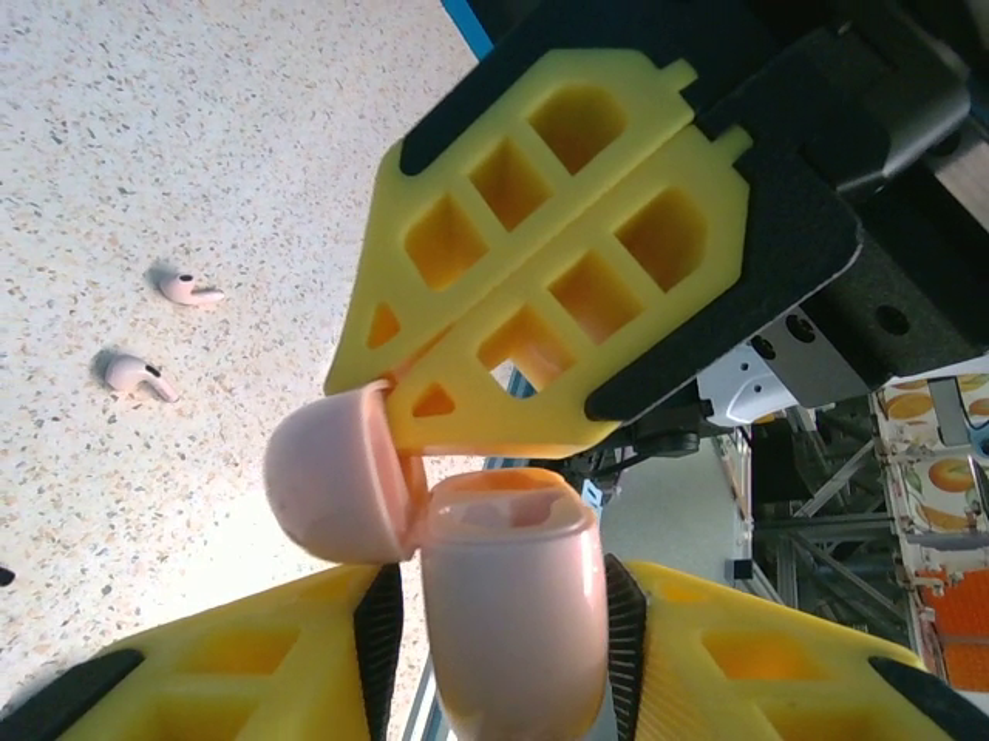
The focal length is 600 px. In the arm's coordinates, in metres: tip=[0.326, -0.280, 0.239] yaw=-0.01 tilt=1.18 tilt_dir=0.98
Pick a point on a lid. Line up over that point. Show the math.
Lid: pixel (333, 487)
Where the gripper would land: (21, 608)
Offset right in the image ~ -0.037 m, ignoring height (the point only appears right of the landing spot because of the viewpoint)
Offset up in the image ~ 0.009 m
Image right, in the arm's axes = (cos(yaw), sin(yaw)) = (cos(-0.01), sin(-0.01)) = (1.000, -0.010)
Image up, in the arm's axes = (-sin(yaw), cos(yaw)) = (0.010, 1.000)
Move = offset right * image right + offset up * image up = -0.037 * (1.000, -0.010) + 0.009 * (0.010, 1.000) = (-0.037, 0.009) m
Target = tip + move = (0.326, -0.280) + (-0.037, 0.009) = (0.289, -0.271) m
Length of the move = sqrt((-0.037)**2 + 0.009**2) = 0.038 m
Lined up before the move (within 0.02 m)? 0.038 >= 0.02, so no
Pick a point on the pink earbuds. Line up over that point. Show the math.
Pink earbuds: pixel (186, 287)
Where the gripper would land: (21, 608)
Offset right in the image ~ 0.023 m
Offset up in the image ~ 0.144 m
Image right, in the arm's axes = (cos(yaw), sin(yaw)) = (cos(-0.01), sin(-0.01)) = (1.000, -0.010)
Image up, in the arm's axes = (-sin(yaw), cos(yaw)) = (0.010, 1.000)
Move = offset right * image right + offset up * image up = 0.023 * (1.000, -0.010) + 0.144 * (0.010, 1.000) = (0.024, 0.144) m
Target = tip + move = (0.326, -0.280) + (0.024, 0.144) = (0.350, -0.136) m
Length of the move = sqrt(0.024**2 + 0.144**2) = 0.146 m
Lined up before the move (within 0.02 m)? 0.146 >= 0.02, so no
